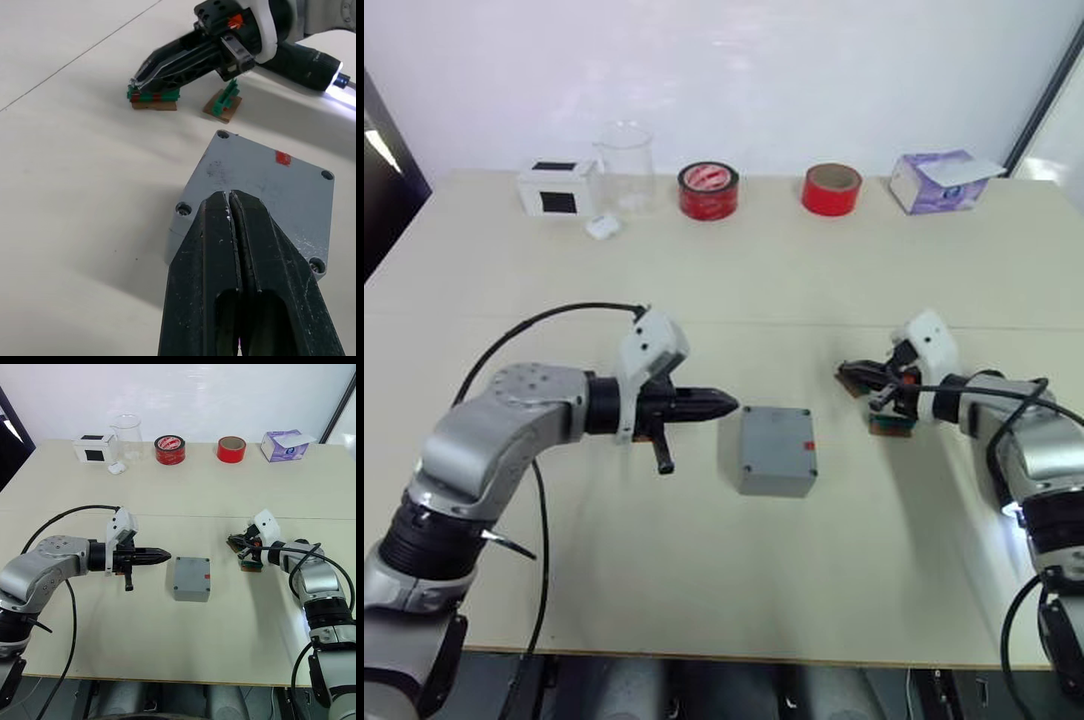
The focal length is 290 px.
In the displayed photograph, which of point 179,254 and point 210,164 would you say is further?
point 210,164

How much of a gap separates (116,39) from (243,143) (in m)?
0.22

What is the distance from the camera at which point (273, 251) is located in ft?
0.20

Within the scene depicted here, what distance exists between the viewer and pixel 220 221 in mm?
70

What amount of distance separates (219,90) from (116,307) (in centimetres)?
21.4

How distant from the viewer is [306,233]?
134 millimetres

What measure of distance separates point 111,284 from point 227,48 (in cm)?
17.2

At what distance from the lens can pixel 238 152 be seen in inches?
6.43

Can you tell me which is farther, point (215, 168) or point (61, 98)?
point (61, 98)

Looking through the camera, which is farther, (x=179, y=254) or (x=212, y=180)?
(x=212, y=180)

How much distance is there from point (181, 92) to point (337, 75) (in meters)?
0.18

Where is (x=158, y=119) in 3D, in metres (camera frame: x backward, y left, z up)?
(-0.240, 0.016, 0.047)

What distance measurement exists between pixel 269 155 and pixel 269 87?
0.548 feet

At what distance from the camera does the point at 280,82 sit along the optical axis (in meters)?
0.32

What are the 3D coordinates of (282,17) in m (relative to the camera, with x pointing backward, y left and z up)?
(-0.213, -0.079, 0.122)

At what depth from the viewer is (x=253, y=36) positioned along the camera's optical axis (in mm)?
205

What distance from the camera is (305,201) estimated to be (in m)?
0.15

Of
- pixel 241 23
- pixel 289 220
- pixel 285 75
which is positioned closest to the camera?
pixel 289 220

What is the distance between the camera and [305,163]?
0.540 feet

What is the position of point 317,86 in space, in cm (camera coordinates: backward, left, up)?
(-30.5, -15.2, 10.0)

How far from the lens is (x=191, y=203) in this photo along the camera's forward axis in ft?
0.46

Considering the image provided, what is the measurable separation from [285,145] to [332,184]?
0.311ft

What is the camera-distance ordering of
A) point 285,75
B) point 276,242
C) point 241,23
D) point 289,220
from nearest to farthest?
1. point 276,242
2. point 289,220
3. point 241,23
4. point 285,75
